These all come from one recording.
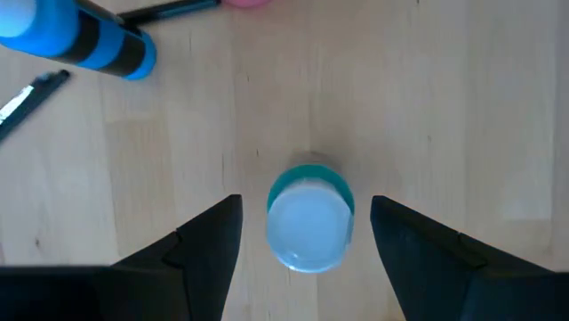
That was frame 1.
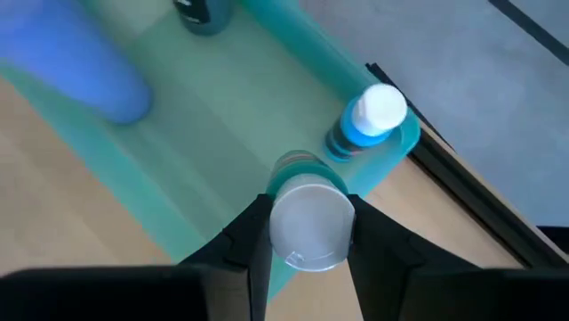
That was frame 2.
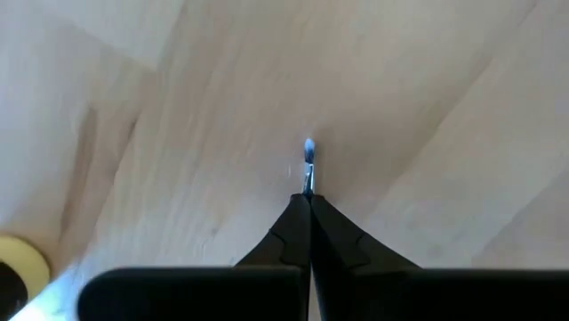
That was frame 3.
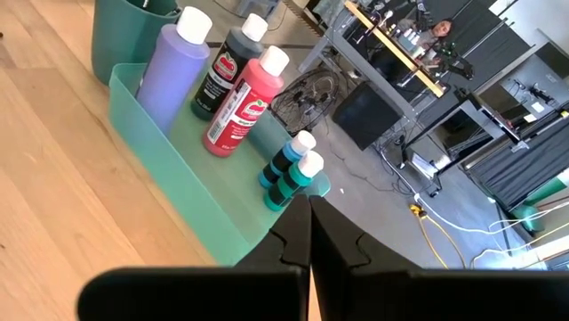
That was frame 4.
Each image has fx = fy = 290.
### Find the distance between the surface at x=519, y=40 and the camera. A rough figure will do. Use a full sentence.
In camera coordinates, the surface at x=519, y=40 has a depth of 156in.

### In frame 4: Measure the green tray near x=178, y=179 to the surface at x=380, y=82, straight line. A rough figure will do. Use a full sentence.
Between the green tray near x=178, y=179 and the surface at x=380, y=82, the distance is 112in.

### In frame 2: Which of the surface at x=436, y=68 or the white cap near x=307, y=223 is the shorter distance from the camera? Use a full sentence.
Depth-wise, of the surface at x=436, y=68 and the white cap near x=307, y=223, the nearer is the white cap near x=307, y=223.

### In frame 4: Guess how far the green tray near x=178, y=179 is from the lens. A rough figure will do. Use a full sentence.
From the lens, the green tray near x=178, y=179 is about 12in away.

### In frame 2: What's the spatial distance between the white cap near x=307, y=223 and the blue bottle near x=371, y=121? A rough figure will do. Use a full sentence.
The actual distance between the white cap near x=307, y=223 and the blue bottle near x=371, y=121 is close to 4in.

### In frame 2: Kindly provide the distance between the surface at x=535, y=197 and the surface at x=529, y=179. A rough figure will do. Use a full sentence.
A string stretched from the surface at x=535, y=197 to the surface at x=529, y=179 would measure 3in.

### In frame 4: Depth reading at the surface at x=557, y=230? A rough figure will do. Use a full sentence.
The range from the camera to the surface at x=557, y=230 is 154in.

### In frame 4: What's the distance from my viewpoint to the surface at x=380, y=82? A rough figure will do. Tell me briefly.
The camera is separated from the surface at x=380, y=82 by 111in.

